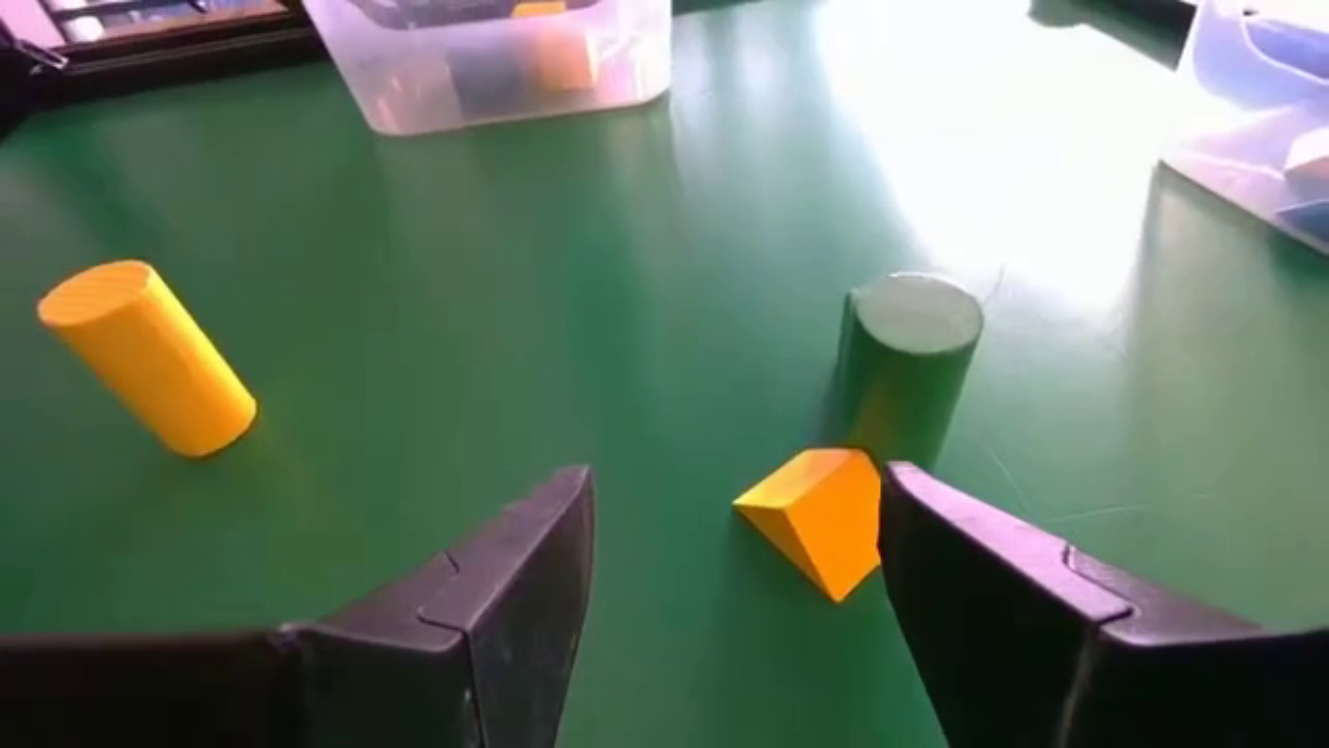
Between the smooth yellow cylinder at [144, 356] and the upright green cylinder at [910, 358], the one that lies farther from the camera is the smooth yellow cylinder.
The smooth yellow cylinder at [144, 356] has a width of 31 mm.
Straight-line distance, the smooth yellow cylinder at [144, 356] to the upright green cylinder at [910, 358]: 214 mm.
